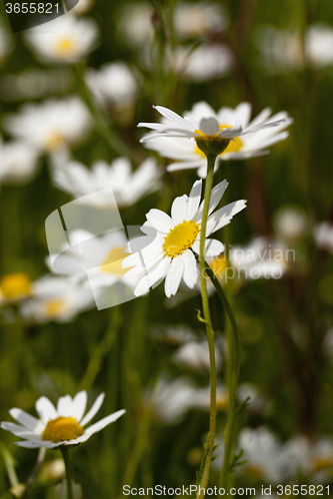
Seen from the camera, of the yellow flower center at pixel x=228, y=149 and the green stem at pixel x=209, y=329 the further one is the yellow flower center.
The object referred to as the daisy petal at pixel x=104, y=422 is roughly 0.5 inches long.
A ruler laid along the yellow flower center at pixel x=228, y=149 would read about 0.6 inches.
